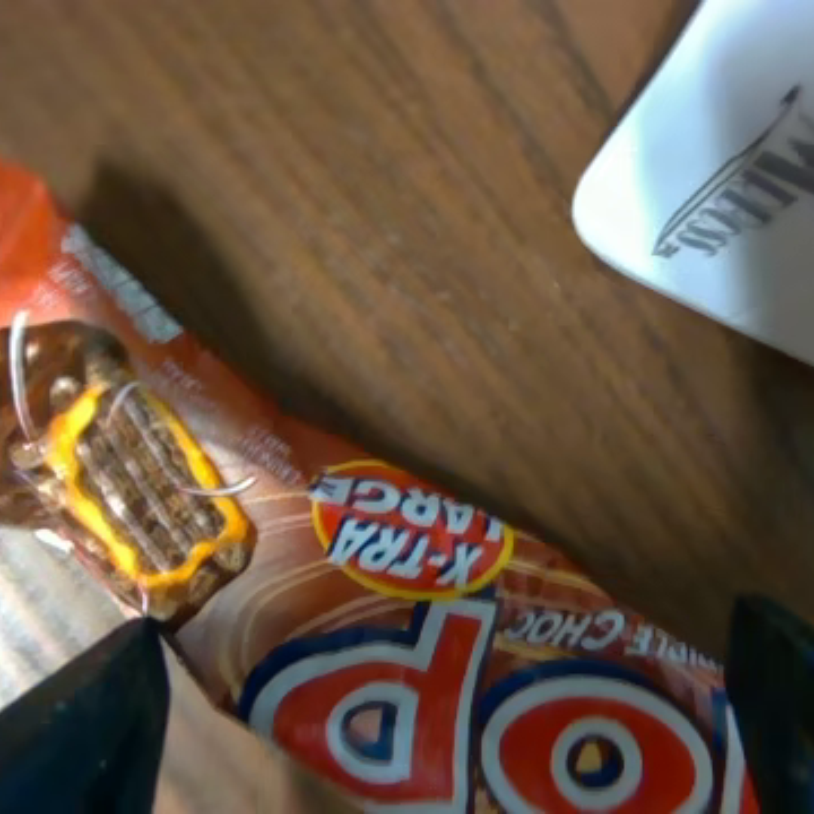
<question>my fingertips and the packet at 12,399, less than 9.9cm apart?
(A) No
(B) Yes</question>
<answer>B</answer>
